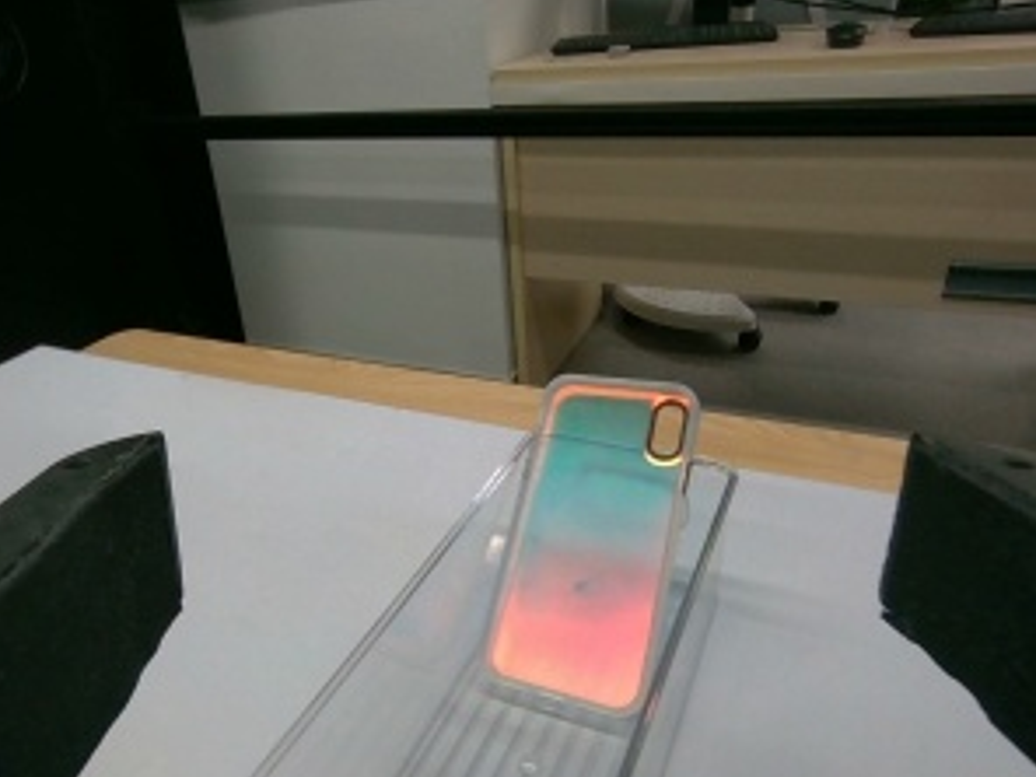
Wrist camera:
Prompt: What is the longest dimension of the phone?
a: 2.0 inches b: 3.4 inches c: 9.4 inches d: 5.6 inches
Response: d

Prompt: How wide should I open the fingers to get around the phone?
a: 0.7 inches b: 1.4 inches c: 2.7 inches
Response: c

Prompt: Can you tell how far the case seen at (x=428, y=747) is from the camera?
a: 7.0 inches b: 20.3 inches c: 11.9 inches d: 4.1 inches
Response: c

